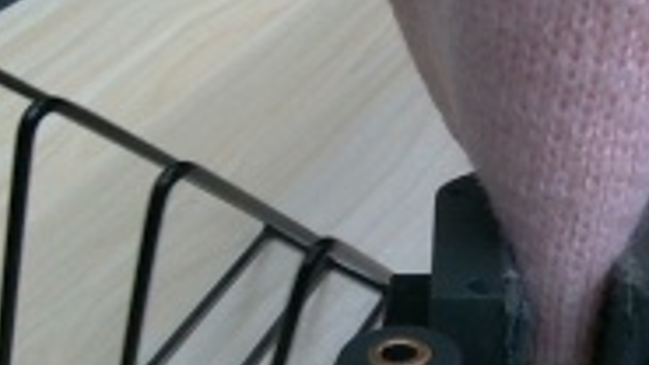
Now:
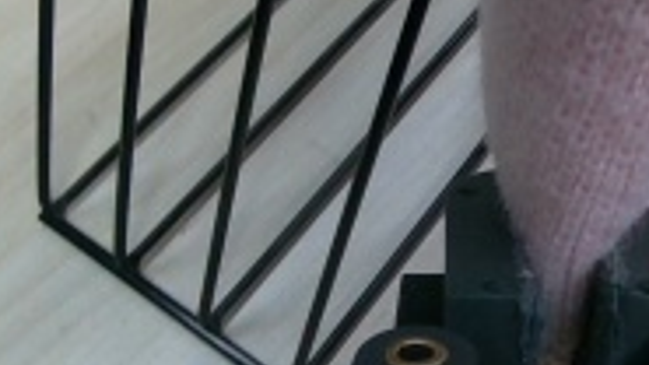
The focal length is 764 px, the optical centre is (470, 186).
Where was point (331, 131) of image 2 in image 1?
out of view
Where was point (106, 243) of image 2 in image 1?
out of view
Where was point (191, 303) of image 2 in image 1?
out of view
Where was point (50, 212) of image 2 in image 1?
out of view
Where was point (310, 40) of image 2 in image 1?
out of view
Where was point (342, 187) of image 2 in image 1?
out of view
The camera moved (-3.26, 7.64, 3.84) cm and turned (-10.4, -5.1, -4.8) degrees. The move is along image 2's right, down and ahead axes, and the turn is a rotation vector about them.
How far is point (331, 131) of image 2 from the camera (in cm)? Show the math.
In image 1: out of view, so can't triangulate
Estimated depth ≈ 25.7 cm
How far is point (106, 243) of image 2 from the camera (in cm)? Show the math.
In image 1: out of view, so can't triangulate
Estimated depth ≈ 23.3 cm
